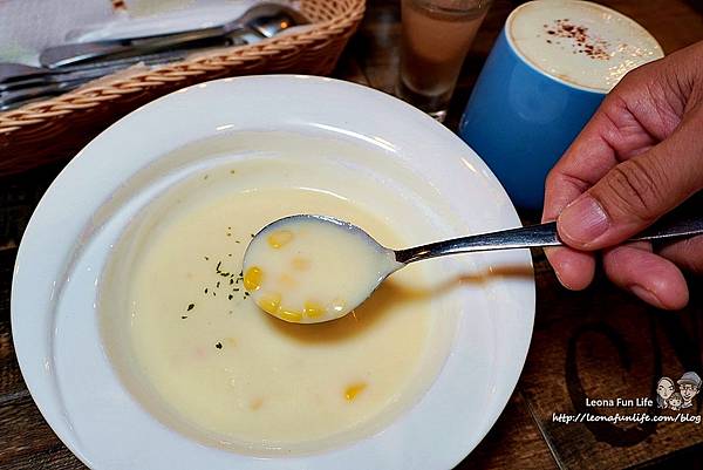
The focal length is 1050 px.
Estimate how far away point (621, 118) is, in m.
0.48
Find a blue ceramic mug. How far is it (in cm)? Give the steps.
Location: (523, 120)
Edge pixels: (513, 12), (532, 206)
Apparent size = √((532 - 513)² + (206 - 12)²) = 195 px
Actual size ≈ 9.4 cm
Distance = focal length · actual size / apparent size = 1050 · 9.4 / 195 = 50.6 cm
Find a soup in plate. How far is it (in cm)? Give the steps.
Location: (247, 346)
Edge pixels: (114, 254), (430, 379)
Apparent size = √((430 - 114)² + (379 - 254)²) = 340 px
Actual size ≈ 14.8 cm
Distance = focal length · actual size / apparent size = 1050 · 14.8 / 340 = 45.7 cm
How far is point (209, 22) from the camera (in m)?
0.58
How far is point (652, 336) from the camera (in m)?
0.50
